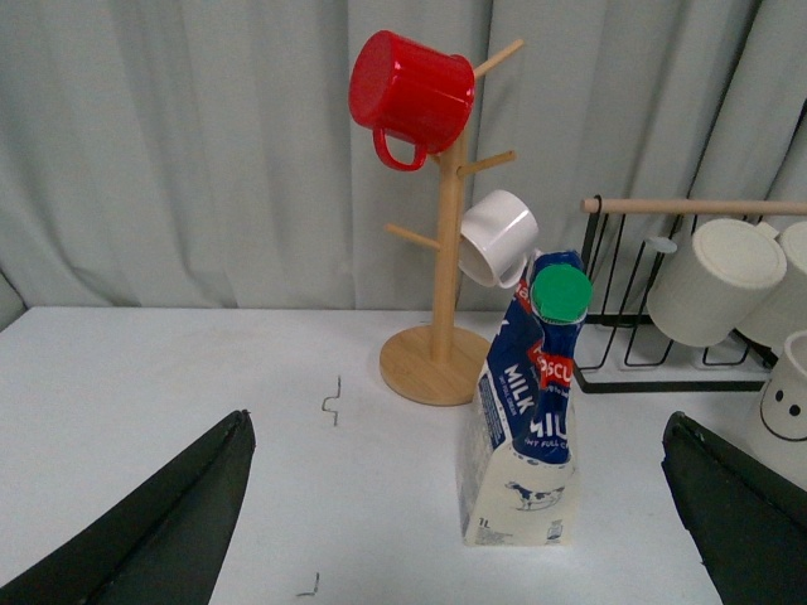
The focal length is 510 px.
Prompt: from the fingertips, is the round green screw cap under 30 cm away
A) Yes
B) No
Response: A)

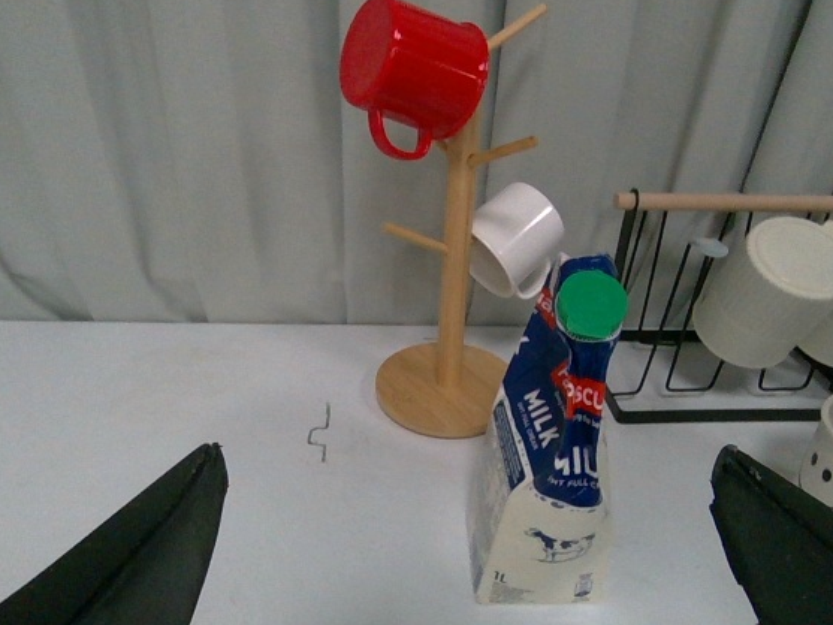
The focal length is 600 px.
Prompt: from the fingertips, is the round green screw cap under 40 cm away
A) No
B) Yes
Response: B)

